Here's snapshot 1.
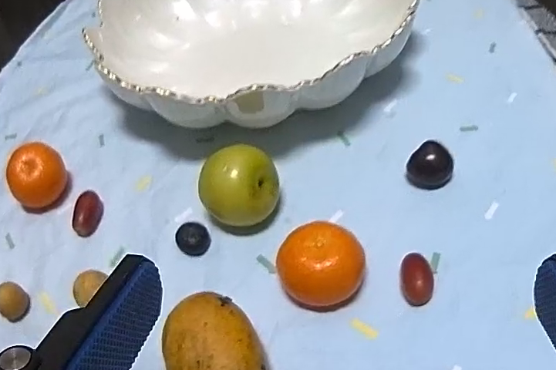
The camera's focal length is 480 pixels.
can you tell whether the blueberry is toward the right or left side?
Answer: left
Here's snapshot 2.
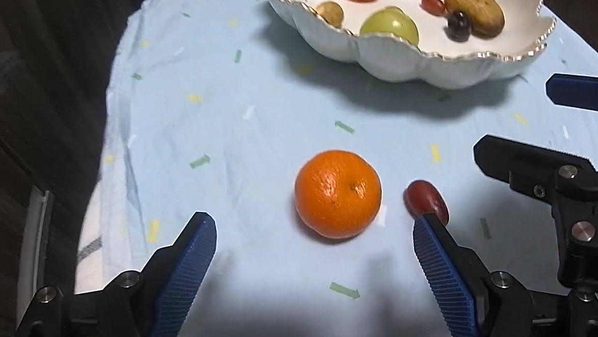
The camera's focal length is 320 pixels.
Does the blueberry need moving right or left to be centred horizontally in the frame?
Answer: left
